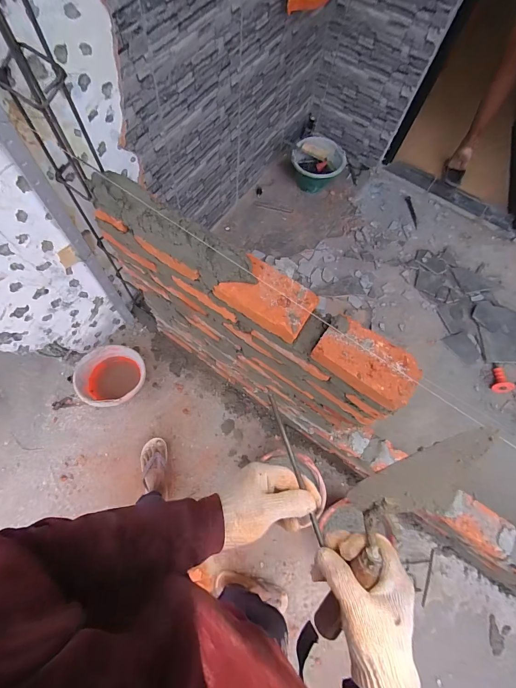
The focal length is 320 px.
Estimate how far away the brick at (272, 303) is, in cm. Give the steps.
Edge pixels: (218, 283), (299, 334)
Physical size ≈ 19.5 cm
Apparent size = √((299 - 218)² + (334 - 283)²) = 96 px
Distance = focal length × physical size / apparent size = 320 × 19.5 / 96 = 65.0 cm
